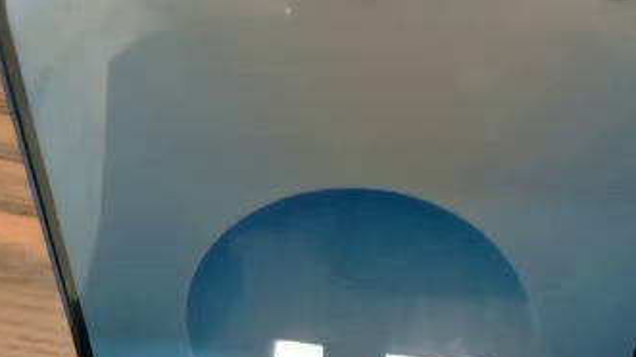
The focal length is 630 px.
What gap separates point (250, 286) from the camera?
0.081m

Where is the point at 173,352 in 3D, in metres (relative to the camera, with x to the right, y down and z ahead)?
(-0.019, 0.024, 0.086)

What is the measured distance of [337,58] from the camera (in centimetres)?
6.9

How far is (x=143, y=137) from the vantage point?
0.075m

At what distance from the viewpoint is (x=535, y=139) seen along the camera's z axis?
0.070m

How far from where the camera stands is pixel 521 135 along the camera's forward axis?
70mm

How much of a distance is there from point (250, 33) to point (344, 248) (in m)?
0.028

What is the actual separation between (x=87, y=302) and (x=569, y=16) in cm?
6.9

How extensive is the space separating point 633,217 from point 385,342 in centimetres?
3.5

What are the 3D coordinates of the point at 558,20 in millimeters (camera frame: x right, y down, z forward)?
(26, -17, 66)

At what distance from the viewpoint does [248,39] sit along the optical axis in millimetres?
70

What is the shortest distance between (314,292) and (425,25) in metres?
0.036

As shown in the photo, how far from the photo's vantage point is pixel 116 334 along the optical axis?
8.6 centimetres

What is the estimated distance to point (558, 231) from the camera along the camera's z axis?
74 millimetres

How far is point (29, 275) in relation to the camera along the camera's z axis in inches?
5.32

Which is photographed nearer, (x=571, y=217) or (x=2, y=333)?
(x=571, y=217)

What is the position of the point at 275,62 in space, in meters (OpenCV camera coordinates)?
(-0.005, -0.013, 0.070)

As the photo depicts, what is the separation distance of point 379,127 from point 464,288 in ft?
0.078

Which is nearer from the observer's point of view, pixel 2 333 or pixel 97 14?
pixel 97 14

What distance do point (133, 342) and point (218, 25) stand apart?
0.145 feet

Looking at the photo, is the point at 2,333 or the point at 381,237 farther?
the point at 2,333
